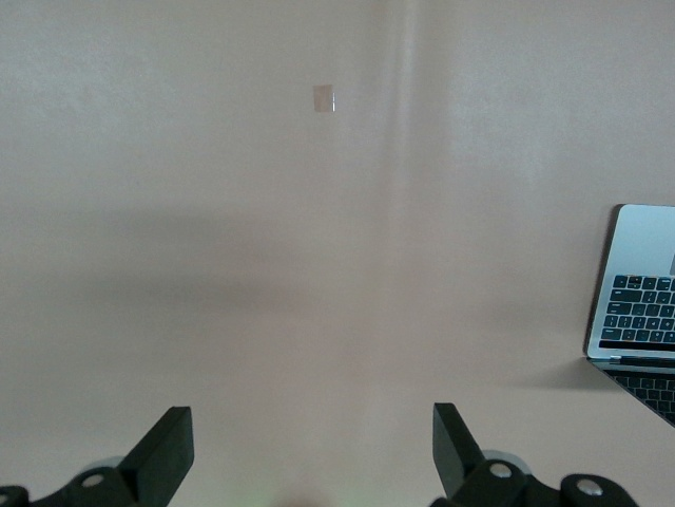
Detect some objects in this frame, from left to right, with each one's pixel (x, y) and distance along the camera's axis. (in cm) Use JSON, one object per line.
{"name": "clear tape piece", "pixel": [323, 95], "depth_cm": 47.9}
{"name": "silver laptop", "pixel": [631, 338], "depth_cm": 55.1}

